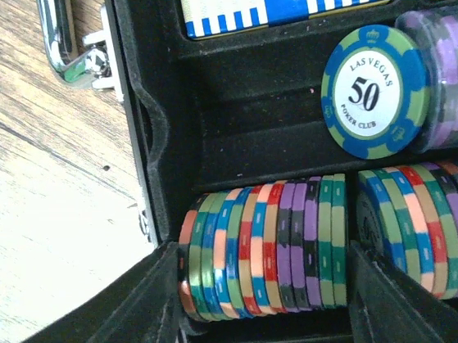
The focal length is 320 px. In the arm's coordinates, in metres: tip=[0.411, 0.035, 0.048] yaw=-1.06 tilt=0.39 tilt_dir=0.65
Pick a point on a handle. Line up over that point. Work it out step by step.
Handle: at (77, 70)
Spot straight below the gripper: (265, 261)
Gap right in the picture ≈ -0.065 m
Gap up in the picture ≈ 0.059 m
Picture right, in the arm's axes = (cos(yaw), sin(yaw)) = (cos(-1.06), sin(-1.06)) = (0.489, -0.872)
Picture up, in the arm's axes = (-sin(yaw), cos(yaw)) = (0.872, 0.489)
Move = gap right * picture right + gap up * picture up = -0.065 * (0.489, -0.872) + 0.059 * (0.872, 0.489) = (0.020, 0.086) m
New position = tip + move = (0.411, 0.035) + (0.020, 0.086) = (0.431, 0.121) m
Length of the move = sqrt(0.020^2 + 0.086^2) = 0.088 m
Already lined up (within 0.02 m)? 0.088 >= 0.02, so no
